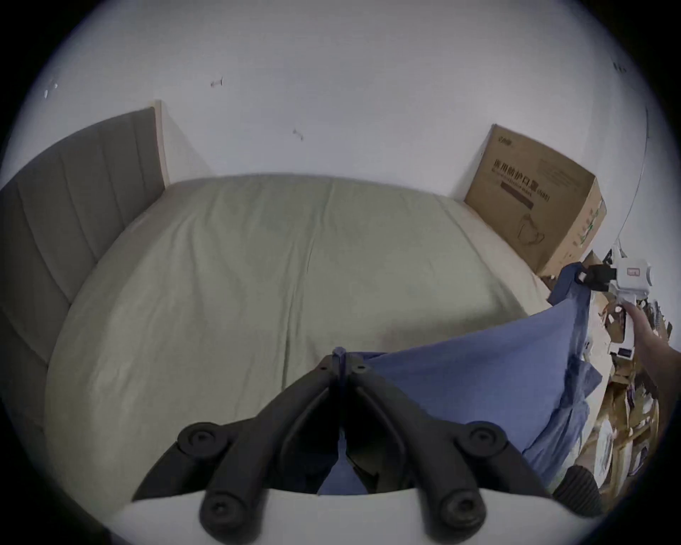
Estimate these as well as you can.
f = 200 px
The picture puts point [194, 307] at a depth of 10.6 in.
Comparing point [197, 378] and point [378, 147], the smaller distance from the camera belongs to point [197, 378].
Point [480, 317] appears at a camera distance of 13.8 in.
